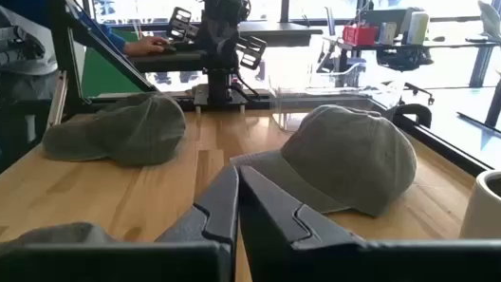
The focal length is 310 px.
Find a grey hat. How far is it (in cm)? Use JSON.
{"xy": [134, 132], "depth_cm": 51.0}
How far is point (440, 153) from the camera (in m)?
0.514
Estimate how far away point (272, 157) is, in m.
0.434
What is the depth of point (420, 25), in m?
2.341
